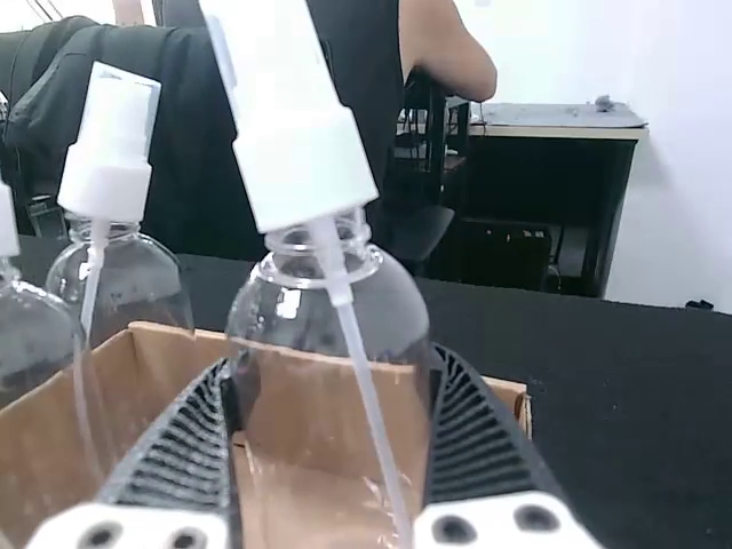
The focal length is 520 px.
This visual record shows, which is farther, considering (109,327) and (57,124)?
(57,124)

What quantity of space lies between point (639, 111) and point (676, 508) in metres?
1.34

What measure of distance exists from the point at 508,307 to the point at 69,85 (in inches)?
17.46

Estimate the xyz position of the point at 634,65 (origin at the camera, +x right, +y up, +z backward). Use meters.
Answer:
(0.677, 0.503, -1.282)

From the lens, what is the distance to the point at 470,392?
4.23 inches

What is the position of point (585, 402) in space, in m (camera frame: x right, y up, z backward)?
(0.102, -0.059, -0.235)

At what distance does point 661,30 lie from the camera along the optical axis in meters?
1.22

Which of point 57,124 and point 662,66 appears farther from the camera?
point 662,66

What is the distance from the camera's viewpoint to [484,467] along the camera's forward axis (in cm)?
8.7

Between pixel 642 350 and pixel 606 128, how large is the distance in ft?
3.42

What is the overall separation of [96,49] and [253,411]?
0.50 m

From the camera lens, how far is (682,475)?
0.20m

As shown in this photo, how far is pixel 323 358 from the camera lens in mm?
105

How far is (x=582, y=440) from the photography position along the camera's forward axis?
0.21 meters

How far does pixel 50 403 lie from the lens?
152mm

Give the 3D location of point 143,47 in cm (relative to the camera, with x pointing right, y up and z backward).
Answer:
(-20.2, 20.9, -49.0)

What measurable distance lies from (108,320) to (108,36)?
43.3 centimetres

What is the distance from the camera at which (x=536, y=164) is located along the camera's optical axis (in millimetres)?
1349

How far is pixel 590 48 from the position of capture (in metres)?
1.33

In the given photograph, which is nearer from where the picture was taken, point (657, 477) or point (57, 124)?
point (657, 477)

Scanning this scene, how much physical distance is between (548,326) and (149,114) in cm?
22.9

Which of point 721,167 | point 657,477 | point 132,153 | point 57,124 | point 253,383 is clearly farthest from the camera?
point 721,167

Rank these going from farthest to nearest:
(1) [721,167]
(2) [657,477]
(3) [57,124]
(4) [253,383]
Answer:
(1) [721,167], (3) [57,124], (2) [657,477], (4) [253,383]
